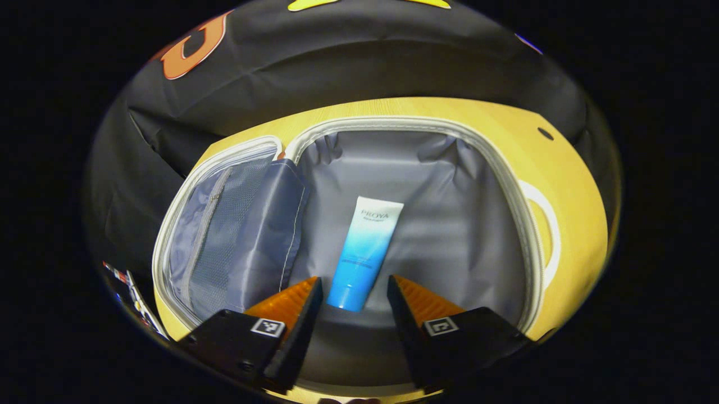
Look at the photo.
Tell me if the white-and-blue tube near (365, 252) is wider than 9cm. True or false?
false

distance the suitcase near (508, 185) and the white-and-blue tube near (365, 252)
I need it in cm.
14.7cm

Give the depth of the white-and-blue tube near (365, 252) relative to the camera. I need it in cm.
14.5cm

